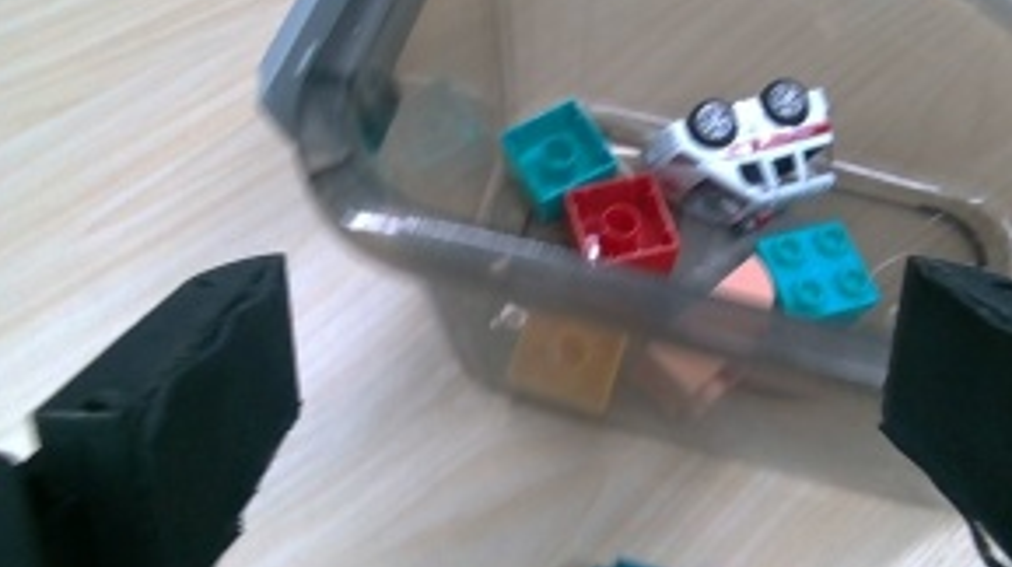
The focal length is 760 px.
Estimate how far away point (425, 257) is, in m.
0.137
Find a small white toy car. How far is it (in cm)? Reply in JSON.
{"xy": [740, 159], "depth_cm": 25.3}
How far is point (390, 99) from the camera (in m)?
0.177
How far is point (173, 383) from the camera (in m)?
0.068
